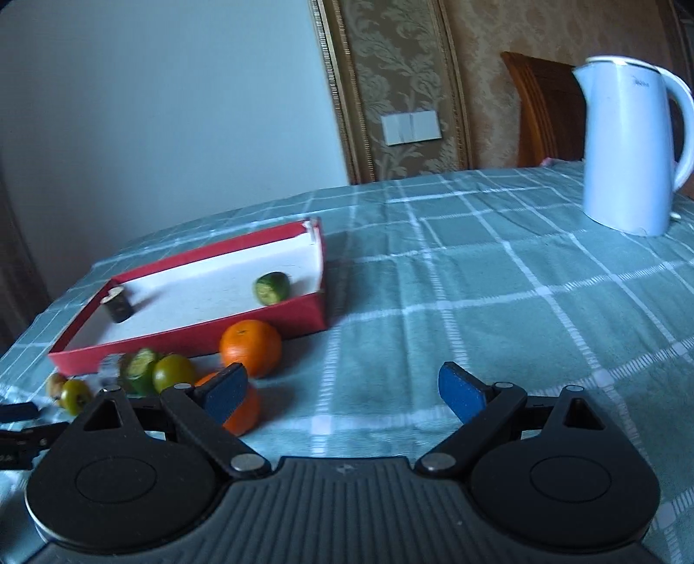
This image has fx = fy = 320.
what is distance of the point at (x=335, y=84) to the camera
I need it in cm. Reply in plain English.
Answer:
Its depth is about 75cm.
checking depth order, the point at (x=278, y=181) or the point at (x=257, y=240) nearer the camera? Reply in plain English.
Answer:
the point at (x=257, y=240)
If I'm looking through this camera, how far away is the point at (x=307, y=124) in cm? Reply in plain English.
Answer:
86cm.
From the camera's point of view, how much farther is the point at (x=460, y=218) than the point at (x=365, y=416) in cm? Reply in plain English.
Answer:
by 23cm
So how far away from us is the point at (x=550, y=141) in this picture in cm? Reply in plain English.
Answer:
84cm.
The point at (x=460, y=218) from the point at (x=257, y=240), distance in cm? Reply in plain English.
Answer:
roughly 27cm
